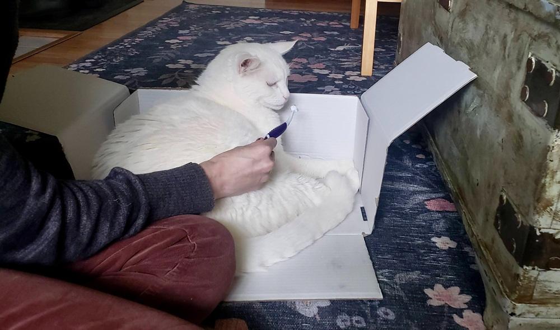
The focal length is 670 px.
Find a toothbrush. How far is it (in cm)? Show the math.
Position in the image: (282, 125)
Edge pixels: (265, 139), (297, 107)
Size in the image = sqrt((297 - 265)**2 + (139 - 107)**2) = 45 px
Real size ~ 6.0 cm
Distance = focal length * real size / size in the image = 670 * 6.0 / 45 = 89.3 cm
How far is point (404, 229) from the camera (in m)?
0.912
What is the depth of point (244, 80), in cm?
92.3
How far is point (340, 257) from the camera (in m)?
0.845
